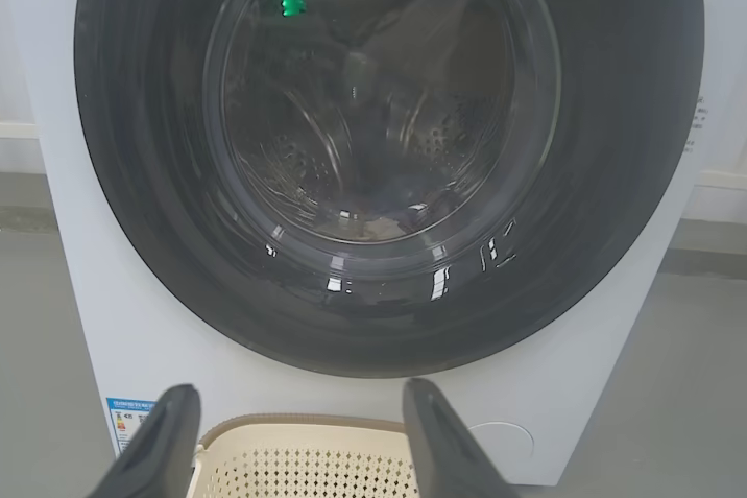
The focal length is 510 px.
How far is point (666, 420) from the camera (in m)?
0.770
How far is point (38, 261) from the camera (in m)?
1.067
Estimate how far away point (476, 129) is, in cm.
44.0
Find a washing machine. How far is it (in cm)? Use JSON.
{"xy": [374, 129], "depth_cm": 45.7}
